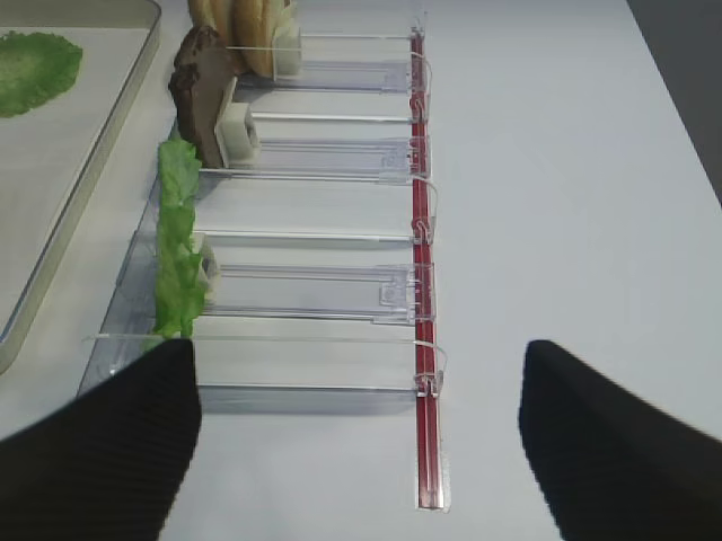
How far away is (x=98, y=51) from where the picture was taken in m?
0.482

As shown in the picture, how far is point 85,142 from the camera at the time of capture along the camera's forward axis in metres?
0.412

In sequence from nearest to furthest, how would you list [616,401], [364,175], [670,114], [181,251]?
[616,401] → [181,251] → [364,175] → [670,114]

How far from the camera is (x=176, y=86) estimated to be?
0.319 m

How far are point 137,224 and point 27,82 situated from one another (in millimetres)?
191

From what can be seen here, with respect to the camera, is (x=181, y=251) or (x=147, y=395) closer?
(x=147, y=395)

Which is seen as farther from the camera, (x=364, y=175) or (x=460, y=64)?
(x=460, y=64)

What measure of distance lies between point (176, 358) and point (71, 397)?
0.231 metres

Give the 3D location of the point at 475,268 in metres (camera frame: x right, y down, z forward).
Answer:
(0.070, 0.010, 0.344)

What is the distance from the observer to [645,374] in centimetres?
30.2

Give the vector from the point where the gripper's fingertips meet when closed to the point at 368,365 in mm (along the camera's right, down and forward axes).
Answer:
(3, 37, 183)

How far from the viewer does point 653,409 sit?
8.8cm

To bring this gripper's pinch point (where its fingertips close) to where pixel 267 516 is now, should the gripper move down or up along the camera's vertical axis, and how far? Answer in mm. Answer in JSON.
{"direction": "down", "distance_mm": 98}

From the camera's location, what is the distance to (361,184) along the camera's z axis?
38.8 cm

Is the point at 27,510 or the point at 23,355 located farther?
the point at 23,355

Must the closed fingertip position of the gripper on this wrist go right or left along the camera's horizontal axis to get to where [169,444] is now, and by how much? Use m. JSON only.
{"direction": "left", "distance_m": 0.036}

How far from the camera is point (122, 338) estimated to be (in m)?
0.316

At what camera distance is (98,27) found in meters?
0.505

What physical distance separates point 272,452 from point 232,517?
33 millimetres

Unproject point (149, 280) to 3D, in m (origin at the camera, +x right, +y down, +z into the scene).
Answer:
(-0.132, 0.016, 0.340)

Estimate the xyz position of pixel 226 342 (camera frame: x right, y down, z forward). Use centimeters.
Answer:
(-7.9, 5.1, 31.5)

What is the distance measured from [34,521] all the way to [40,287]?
31.2 centimetres

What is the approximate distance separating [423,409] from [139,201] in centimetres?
23.8

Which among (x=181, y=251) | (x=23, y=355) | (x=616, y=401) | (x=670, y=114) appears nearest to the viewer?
(x=616, y=401)

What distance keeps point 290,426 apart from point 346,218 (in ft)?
0.471

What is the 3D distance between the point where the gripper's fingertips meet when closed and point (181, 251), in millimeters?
146

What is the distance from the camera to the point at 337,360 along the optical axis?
0.308 m
